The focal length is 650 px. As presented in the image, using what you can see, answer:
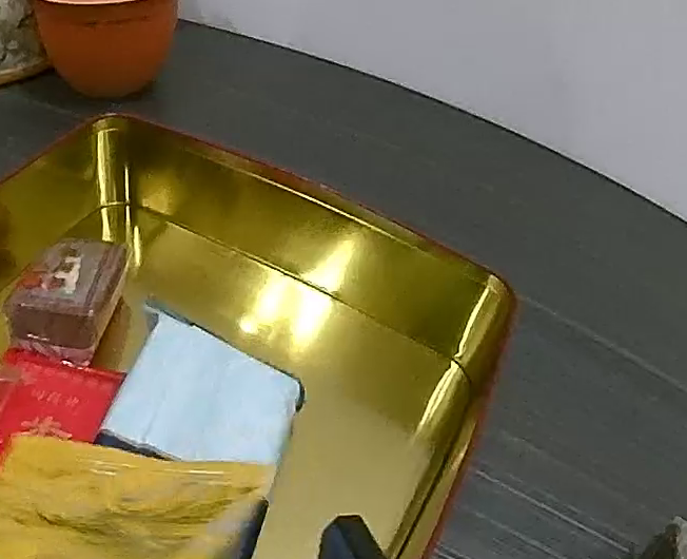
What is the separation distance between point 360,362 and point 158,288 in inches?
3.21

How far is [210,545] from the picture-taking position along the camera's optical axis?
5.58 inches

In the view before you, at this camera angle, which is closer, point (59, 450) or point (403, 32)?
point (59, 450)

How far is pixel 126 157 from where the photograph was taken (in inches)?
10.00

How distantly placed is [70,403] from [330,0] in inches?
12.33

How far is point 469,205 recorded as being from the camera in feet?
1.08

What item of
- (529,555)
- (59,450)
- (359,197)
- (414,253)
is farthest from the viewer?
(359,197)

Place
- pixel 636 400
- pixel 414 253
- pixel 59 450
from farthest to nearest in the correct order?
pixel 636 400 → pixel 414 253 → pixel 59 450

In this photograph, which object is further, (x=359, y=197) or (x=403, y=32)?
(x=403, y=32)

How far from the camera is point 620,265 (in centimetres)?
32.5

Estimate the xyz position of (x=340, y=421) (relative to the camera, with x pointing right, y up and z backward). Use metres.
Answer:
(0.000, -0.047, -0.219)

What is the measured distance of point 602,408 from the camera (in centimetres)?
25.2

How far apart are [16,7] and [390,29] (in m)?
0.22

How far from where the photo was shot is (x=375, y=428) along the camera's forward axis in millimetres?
220

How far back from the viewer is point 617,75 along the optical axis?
353 millimetres

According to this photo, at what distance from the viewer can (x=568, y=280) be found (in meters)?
0.31

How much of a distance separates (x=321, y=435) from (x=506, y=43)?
0.27m

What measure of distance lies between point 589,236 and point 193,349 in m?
0.23

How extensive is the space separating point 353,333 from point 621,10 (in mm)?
253

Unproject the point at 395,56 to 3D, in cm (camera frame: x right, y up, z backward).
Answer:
(3.9, 14.1, -40.3)

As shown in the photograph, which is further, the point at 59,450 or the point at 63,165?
the point at 63,165

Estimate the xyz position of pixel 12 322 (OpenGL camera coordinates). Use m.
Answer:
(-0.109, -0.013, -0.196)

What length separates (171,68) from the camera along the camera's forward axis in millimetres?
382
